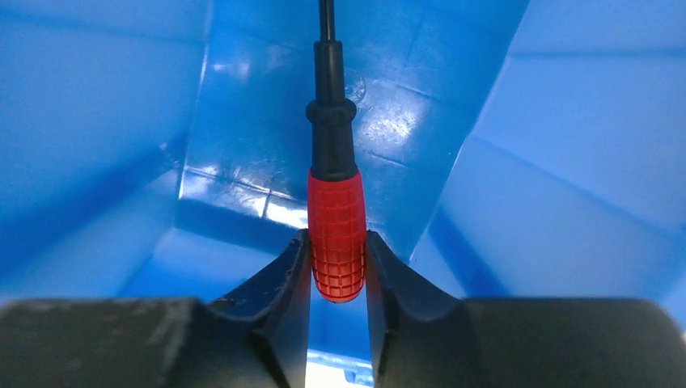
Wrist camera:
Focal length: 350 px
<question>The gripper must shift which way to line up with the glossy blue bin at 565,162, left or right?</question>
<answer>right</answer>
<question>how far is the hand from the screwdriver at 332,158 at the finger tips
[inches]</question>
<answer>1.7</answer>
